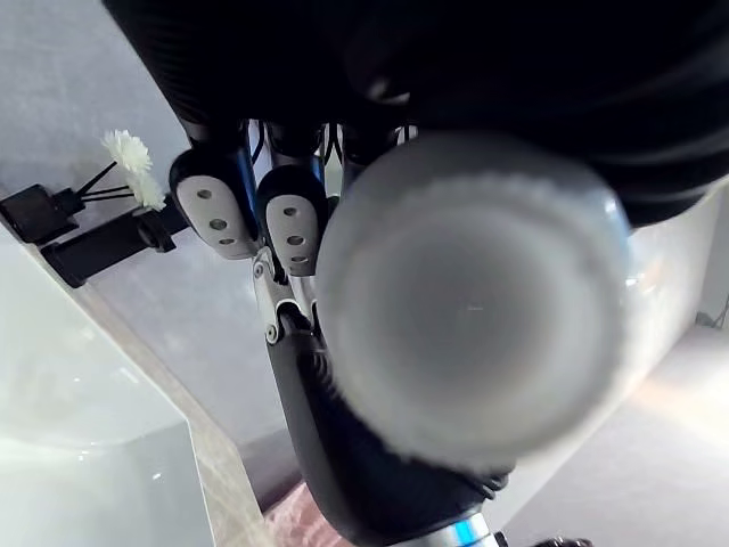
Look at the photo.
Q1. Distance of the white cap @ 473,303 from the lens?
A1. 0.065 meters

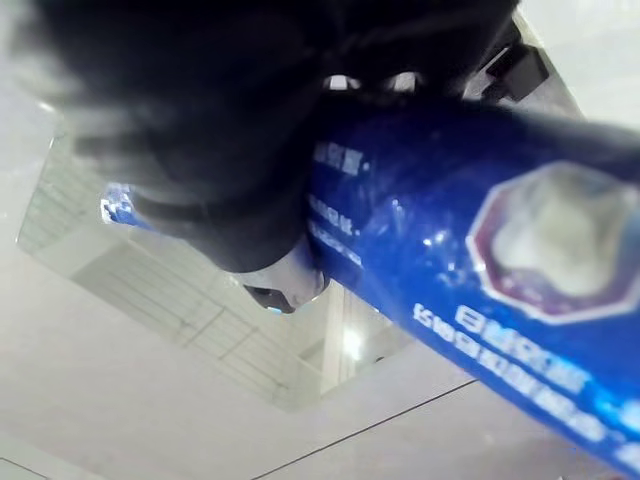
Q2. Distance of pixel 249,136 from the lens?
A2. 0.057 meters

